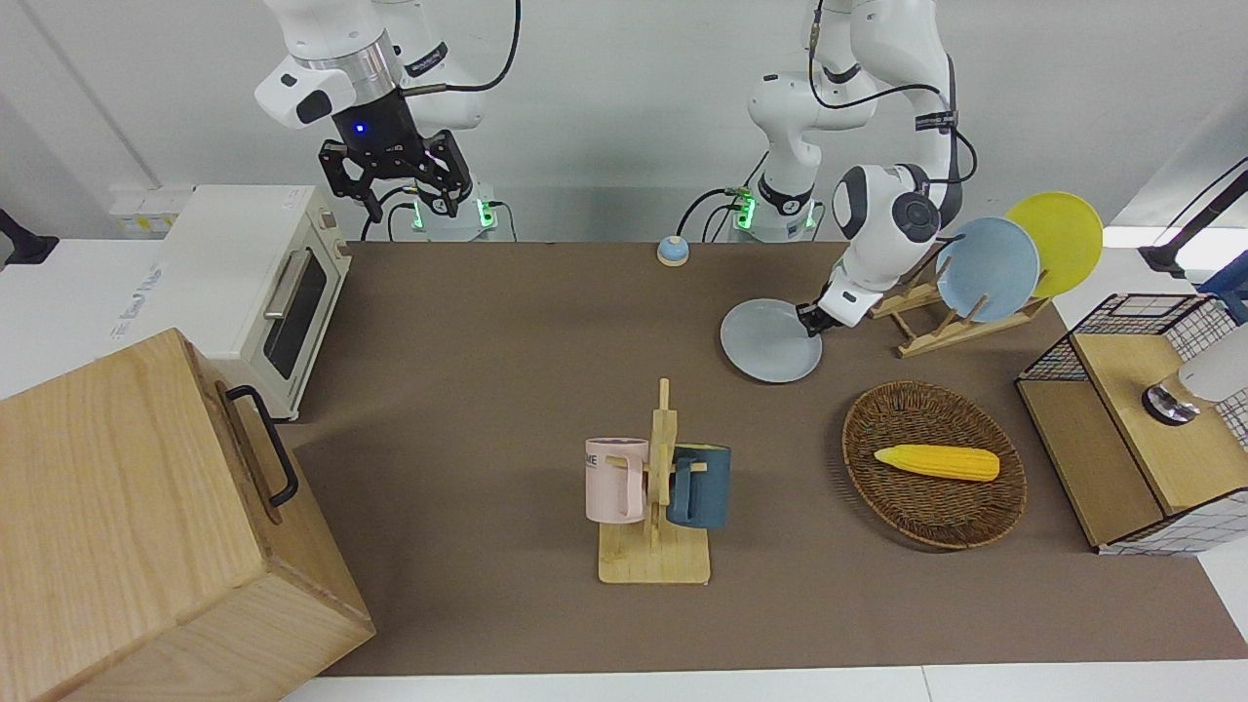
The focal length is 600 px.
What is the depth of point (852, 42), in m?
0.85
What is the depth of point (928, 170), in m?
0.88
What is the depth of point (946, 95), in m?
0.85
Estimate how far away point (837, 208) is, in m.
0.90
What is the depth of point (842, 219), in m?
0.89
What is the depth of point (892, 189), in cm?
82.5
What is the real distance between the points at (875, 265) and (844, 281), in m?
0.07
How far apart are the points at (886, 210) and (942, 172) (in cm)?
14.5
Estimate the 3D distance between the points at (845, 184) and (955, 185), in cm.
15.5
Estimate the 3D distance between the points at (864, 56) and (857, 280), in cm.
31.5
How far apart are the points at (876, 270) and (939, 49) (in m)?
0.31
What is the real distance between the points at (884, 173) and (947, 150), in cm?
10.2
